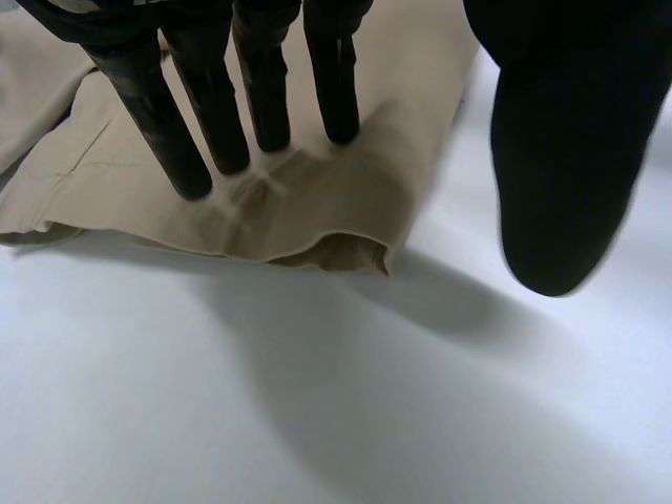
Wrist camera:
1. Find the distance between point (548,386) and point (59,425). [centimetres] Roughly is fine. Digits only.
25
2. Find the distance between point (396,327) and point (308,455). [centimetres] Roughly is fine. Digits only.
7
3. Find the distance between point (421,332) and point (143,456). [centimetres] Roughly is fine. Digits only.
15
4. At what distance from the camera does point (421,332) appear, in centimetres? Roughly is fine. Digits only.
21
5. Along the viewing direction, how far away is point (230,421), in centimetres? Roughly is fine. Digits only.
20
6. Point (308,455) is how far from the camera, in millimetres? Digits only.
190
